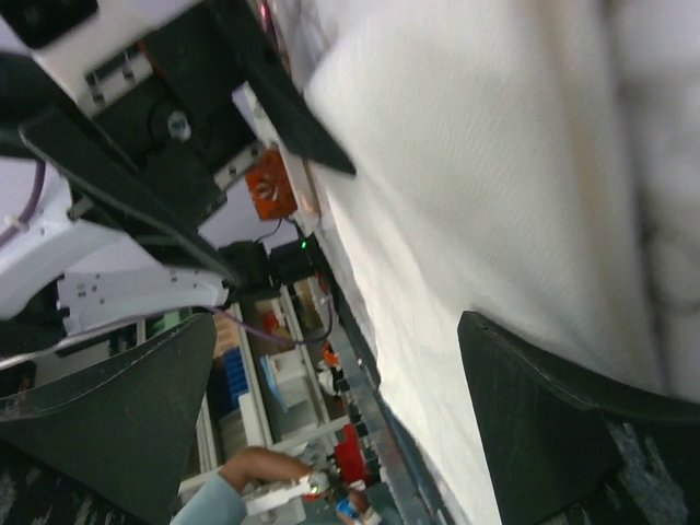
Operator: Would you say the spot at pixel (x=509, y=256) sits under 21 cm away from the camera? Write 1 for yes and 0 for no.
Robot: 1
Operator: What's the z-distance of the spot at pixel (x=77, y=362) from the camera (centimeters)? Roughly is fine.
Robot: ~287 cm
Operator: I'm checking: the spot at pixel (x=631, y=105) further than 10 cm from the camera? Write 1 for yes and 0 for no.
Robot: 0
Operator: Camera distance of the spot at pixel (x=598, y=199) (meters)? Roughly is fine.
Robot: ~0.08 m
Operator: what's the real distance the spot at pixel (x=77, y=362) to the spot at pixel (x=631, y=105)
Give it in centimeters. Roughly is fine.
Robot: ~346 cm
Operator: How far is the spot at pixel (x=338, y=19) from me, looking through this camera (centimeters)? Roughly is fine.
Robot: ~18 cm
